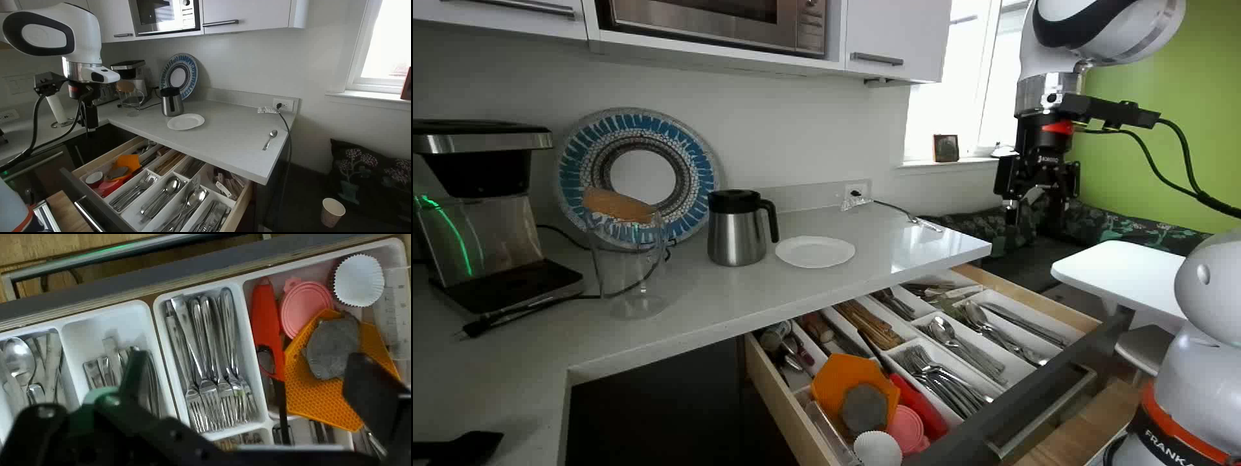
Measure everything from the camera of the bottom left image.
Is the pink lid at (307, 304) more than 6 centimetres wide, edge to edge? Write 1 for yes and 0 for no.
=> 1
